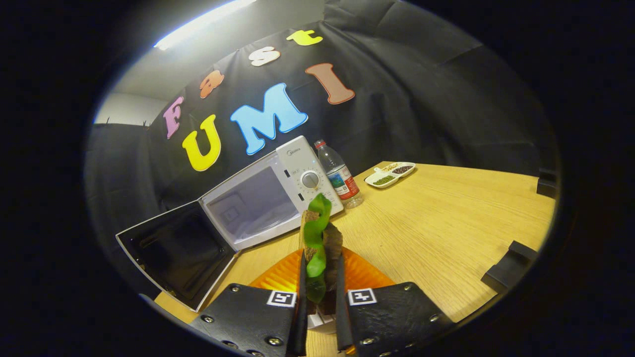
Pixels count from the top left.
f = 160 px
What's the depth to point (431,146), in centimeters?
~63.7 centimeters
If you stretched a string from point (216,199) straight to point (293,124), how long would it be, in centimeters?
~49.1 centimeters
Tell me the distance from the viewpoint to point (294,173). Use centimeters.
~37.9 centimeters
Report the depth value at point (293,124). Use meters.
~0.680 meters
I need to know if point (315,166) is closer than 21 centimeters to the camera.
No
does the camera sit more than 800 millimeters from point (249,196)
No
